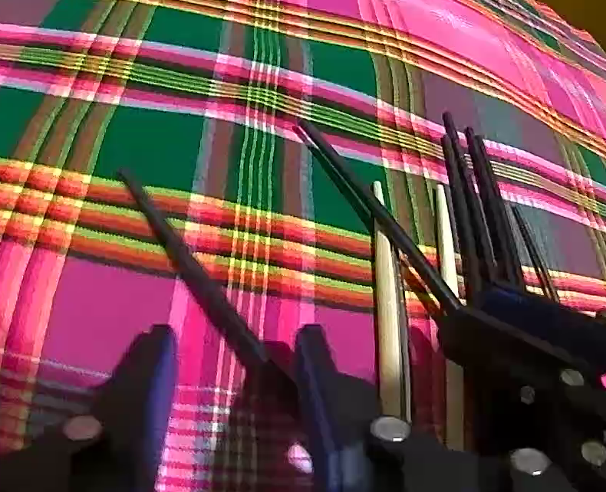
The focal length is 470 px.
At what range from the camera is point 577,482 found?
0.08m

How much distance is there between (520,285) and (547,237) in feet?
0.16

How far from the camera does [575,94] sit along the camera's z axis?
1.125 feet

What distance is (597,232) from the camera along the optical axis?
239 mm

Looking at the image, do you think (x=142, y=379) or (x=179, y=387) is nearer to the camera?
(x=142, y=379)

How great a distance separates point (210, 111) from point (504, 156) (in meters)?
0.15

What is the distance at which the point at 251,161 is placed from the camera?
0.17 m

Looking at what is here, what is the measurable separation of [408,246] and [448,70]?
0.14 m

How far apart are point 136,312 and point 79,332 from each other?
0.056ft

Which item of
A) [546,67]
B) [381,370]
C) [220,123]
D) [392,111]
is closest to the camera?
[381,370]

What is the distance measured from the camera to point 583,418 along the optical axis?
0.10 metres

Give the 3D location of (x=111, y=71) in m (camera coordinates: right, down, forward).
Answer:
(-0.074, -0.069, 0.166)

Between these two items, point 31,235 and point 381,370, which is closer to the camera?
point 31,235

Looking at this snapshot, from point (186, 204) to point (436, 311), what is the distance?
0.10m

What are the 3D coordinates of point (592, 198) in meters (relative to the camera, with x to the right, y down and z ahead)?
(0.184, -0.026, 0.257)

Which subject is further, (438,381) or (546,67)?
(546,67)

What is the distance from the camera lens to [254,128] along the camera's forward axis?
17.5cm

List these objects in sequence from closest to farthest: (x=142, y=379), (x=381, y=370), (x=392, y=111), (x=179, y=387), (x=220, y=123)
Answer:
1. (x=142, y=379)
2. (x=179, y=387)
3. (x=381, y=370)
4. (x=220, y=123)
5. (x=392, y=111)

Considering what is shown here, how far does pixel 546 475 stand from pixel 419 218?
126 mm

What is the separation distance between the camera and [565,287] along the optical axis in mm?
198

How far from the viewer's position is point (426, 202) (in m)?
0.19

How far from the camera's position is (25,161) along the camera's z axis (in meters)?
0.13

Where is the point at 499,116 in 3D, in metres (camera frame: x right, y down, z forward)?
(0.116, -0.073, 0.251)
